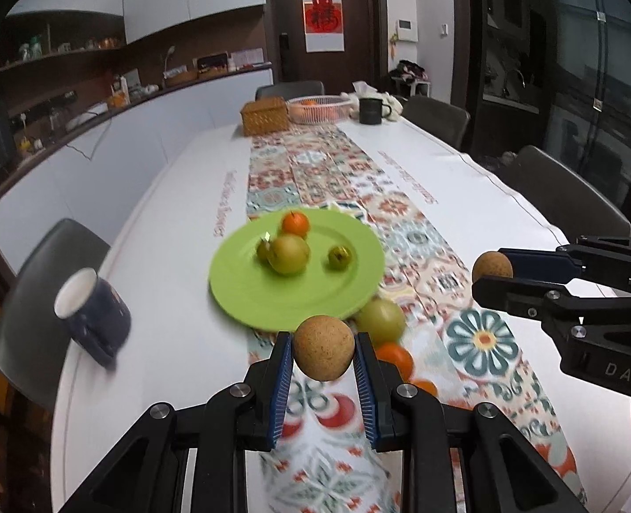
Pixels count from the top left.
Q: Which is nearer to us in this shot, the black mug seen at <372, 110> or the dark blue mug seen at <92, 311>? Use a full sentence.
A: For the black mug seen at <372, 110> versus the dark blue mug seen at <92, 311>, closer to the camera is the dark blue mug.
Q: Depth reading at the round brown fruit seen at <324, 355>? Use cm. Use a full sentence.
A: In this image, the depth of the round brown fruit seen at <324, 355> is roughly 10.4cm.
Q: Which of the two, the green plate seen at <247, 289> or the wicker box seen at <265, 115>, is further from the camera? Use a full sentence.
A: Comparing the wicker box seen at <265, 115> and the green plate seen at <247, 289>, the more distant object is the wicker box.
